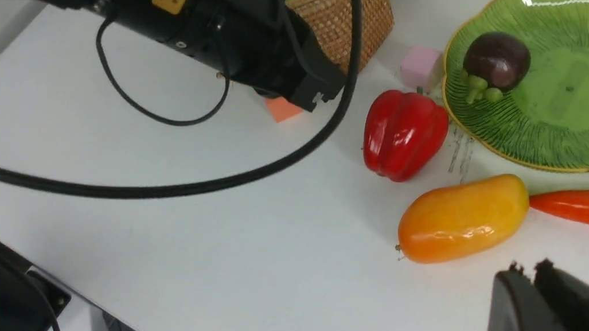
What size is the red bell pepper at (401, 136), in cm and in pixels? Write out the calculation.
Physical size ≈ 8.5 cm
Edges: (385, 176), (419, 94)
Size in the image = sqrt((419 - 385)^2 + (176 - 94)^2) = 89 px
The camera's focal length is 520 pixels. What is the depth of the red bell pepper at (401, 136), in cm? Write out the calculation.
Distance = focal length * physical size / size in the image = 520 * 8.5 / 89 = 49.7 cm
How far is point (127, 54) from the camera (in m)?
0.791
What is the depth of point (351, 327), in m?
0.470
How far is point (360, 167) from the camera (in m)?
0.557
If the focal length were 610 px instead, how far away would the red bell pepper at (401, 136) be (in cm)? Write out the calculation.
Distance = focal length * physical size / size in the image = 610 * 8.5 / 89 = 58.3 cm
